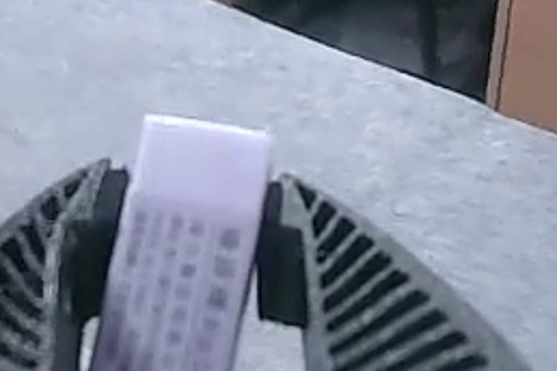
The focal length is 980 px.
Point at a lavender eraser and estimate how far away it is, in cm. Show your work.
Position in the image: (162, 339)
Edge pixels: (97, 336), (234, 364)
Span in pixels = sqrt((234 - 97)**2 + (364 - 336)**2) = 140 px
True span ~ 1.7 cm
Distance = focal length * true span / span in pixels = 980 * 1.7 / 140 = 11.9 cm
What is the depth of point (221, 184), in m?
0.123
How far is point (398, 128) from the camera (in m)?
0.474
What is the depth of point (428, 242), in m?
0.406
